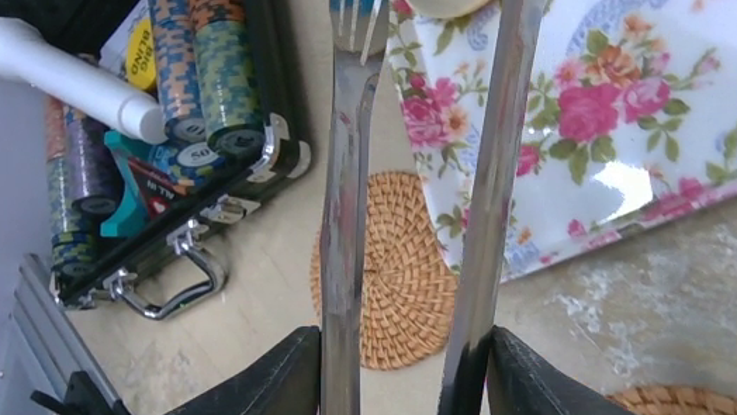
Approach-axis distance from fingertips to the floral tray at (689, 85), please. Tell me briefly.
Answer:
Roughly 9.0 cm ahead of the tips.
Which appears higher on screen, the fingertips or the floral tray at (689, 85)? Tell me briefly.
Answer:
In the picture, the floral tray at (689, 85) appears higher than the fingertips.
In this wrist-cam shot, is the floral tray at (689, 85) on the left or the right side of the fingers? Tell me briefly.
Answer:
Right, I think.
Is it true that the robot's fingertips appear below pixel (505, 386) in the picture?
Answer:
No.
